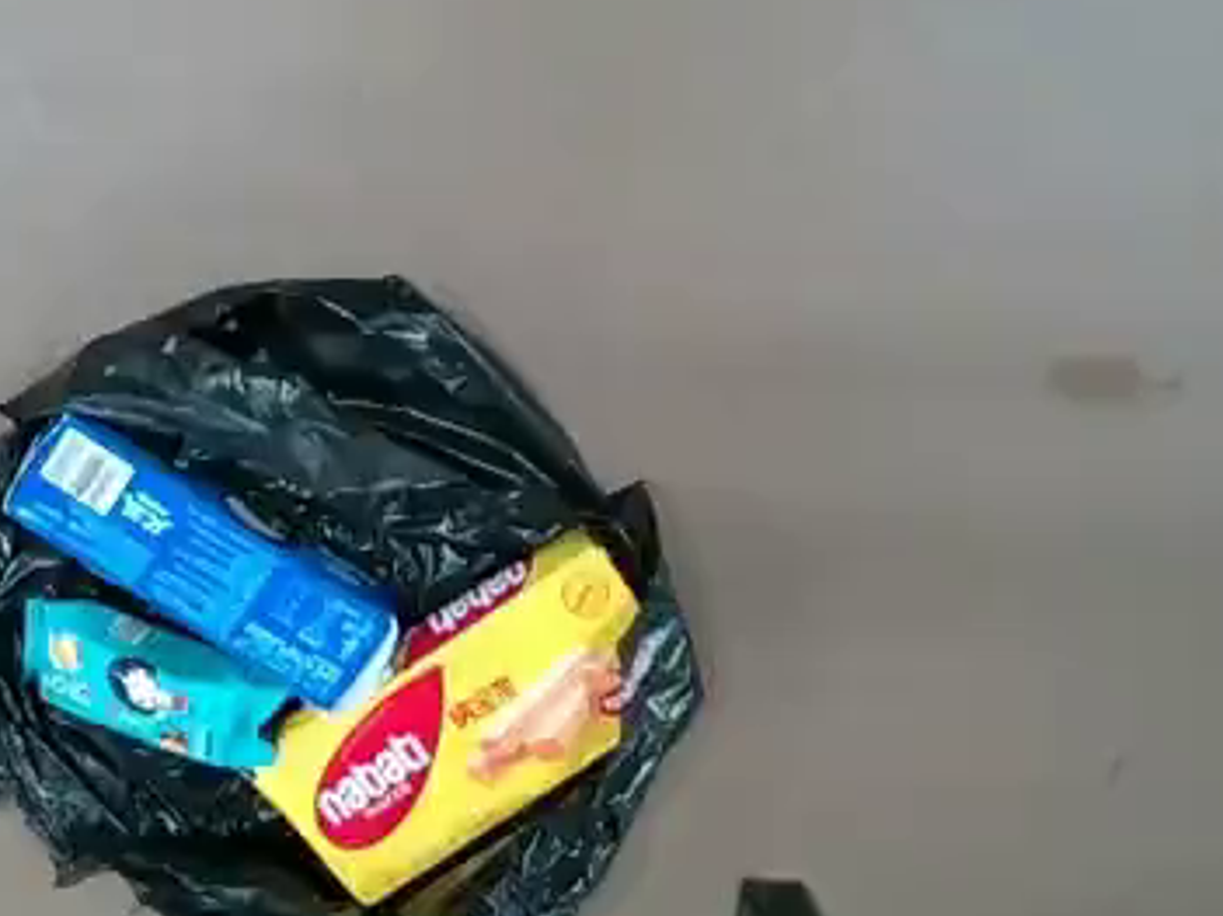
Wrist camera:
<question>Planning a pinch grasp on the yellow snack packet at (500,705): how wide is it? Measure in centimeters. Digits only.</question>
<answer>10.2</answer>
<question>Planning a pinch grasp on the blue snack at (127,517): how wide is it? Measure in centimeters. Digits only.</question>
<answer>5.4</answer>
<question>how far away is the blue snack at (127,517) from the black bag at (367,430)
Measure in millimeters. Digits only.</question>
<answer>115</answer>
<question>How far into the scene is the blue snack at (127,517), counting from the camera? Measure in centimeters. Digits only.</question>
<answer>59.9</answer>
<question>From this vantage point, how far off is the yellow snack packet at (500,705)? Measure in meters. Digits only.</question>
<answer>0.648</answer>
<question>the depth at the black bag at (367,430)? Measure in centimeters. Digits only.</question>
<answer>57.8</answer>
